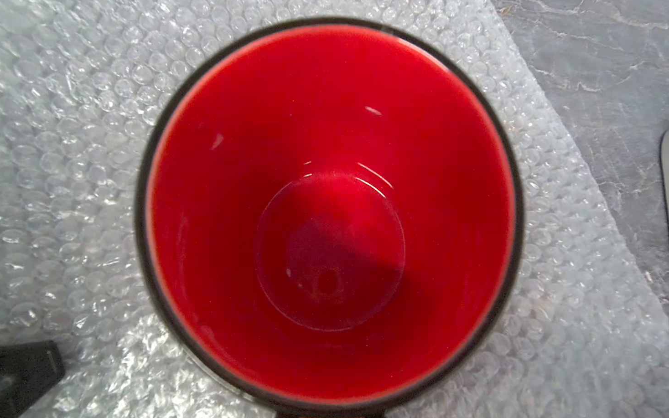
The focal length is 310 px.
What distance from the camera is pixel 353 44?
0.08 m

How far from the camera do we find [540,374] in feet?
0.48

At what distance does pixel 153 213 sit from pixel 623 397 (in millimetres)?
214

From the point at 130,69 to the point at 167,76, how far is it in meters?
0.02

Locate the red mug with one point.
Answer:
(329, 217)

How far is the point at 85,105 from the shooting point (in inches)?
6.78

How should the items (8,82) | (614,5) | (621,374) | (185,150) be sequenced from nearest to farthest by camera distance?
(185,150)
(621,374)
(8,82)
(614,5)

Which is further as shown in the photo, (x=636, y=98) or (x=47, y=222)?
(x=636, y=98)

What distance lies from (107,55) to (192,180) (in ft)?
0.53

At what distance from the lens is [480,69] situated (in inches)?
8.08

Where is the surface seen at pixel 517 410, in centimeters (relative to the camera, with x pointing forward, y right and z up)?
(14.0, 8.6, -8.8)

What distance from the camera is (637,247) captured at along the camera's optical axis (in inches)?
6.81

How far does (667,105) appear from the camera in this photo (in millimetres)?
210

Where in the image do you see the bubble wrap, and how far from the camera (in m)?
[70,150], 0.162 m

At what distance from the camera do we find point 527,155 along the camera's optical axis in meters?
0.19

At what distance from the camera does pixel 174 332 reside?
0.194 feet

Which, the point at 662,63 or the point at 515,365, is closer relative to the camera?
the point at 515,365

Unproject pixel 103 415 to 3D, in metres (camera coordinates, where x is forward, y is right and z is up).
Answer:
(0.125, -0.098, -0.082)
